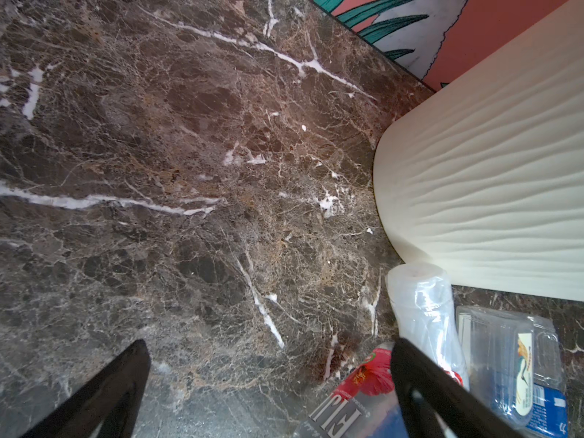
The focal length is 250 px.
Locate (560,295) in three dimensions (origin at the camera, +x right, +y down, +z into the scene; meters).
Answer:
(0.226, 0.060, 0.234)

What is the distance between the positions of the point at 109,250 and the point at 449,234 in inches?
11.59

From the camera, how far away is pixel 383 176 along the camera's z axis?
0.303 m

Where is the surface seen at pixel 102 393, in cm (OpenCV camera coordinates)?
(-5.3, 4.6, 6.5)

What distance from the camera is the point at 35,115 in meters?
0.158

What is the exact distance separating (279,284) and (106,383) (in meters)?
0.173

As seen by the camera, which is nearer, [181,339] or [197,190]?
[181,339]

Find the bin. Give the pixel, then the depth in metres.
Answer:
(512,170), 0.196 metres

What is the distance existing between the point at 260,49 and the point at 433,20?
0.899 feet

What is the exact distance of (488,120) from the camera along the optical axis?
209 mm

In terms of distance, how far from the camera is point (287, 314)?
23.3 centimetres

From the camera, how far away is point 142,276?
0.178 m

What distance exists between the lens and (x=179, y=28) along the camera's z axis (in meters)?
0.224

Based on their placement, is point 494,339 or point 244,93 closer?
point 244,93

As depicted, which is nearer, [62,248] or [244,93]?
[62,248]

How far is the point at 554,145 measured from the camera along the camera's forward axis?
0.175m

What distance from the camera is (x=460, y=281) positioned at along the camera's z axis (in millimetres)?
294

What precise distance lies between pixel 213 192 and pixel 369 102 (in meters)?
0.251
